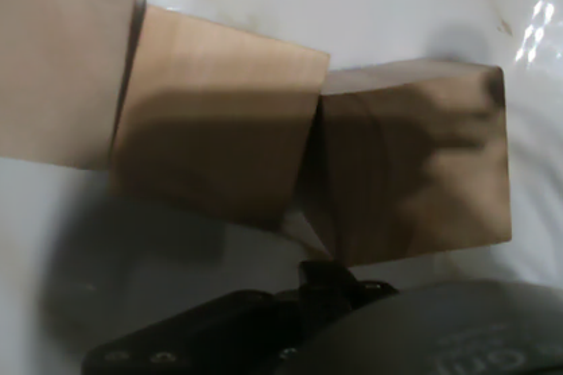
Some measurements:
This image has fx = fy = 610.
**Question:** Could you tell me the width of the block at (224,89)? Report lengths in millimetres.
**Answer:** 57 millimetres

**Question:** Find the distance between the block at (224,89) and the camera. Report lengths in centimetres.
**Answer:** 18.5 centimetres

